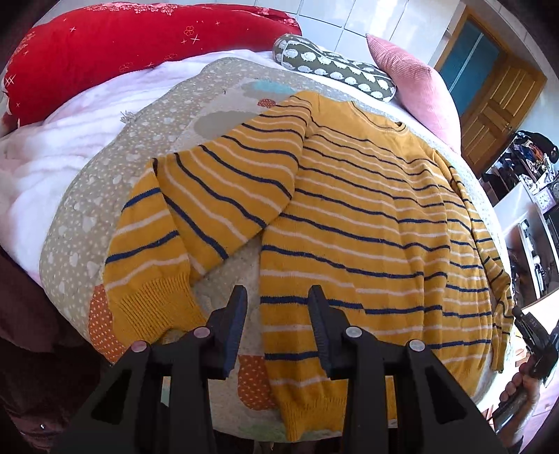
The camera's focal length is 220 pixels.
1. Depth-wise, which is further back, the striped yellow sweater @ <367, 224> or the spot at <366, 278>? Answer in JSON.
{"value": "striped yellow sweater @ <367, 224>"}
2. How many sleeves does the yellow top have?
It has two sleeves.
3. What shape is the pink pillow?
It is a long shape with rounded corners.
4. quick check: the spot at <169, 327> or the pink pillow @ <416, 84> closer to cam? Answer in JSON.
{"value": "spot at <169, 327>"}
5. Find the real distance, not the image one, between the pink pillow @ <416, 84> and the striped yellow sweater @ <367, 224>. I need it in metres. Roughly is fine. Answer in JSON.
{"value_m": 0.52}
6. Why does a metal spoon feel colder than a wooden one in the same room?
Metal conducts heat away from your hand faster than wood does, so it feels colder even at the same temperature.
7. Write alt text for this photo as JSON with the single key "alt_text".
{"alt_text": "A yellow garment with dark and pale stripes spread out on a patterned bed, with pillows behind it and black gripper fingers in front."}
